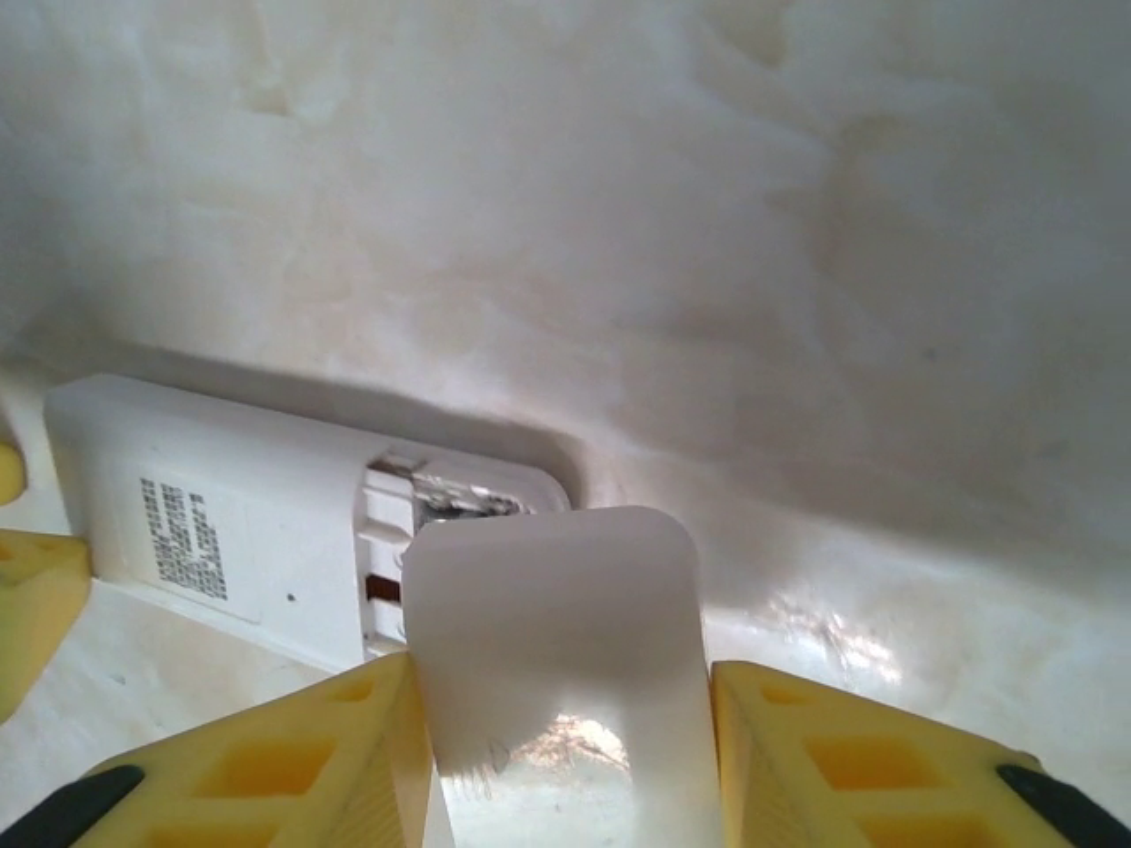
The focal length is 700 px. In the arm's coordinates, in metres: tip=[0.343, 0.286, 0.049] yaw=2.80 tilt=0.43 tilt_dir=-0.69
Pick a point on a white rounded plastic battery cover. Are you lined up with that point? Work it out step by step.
White rounded plastic battery cover: at (552, 601)
Going straight down, the gripper lands at: (570, 693)
Gap right in the picture ≈ -0.001 m
Gap up in the picture ≈ 0.015 m
Picture right, in the arm's axes = (cos(yaw), sin(yaw)) = (cos(2.80), sin(2.80)) = (-0.942, 0.335)
Picture up, in the arm's axes = (-sin(yaw), cos(yaw)) = (-0.335, -0.942)
Move = gap right × picture right + gap up × picture up = -0.001 × (-0.942, 0.335) + 0.015 × (-0.335, -0.942) = (-0.004, -0.014) m
Goal = tip + move = (0.343, 0.286) + (-0.004, -0.014) = (0.339, 0.272) m
Distance to move = √((-0.004)² + (-0.014)²) = 0.015 m
Lined up (within 0.02 m)? 0.015 < 0.02, so yes
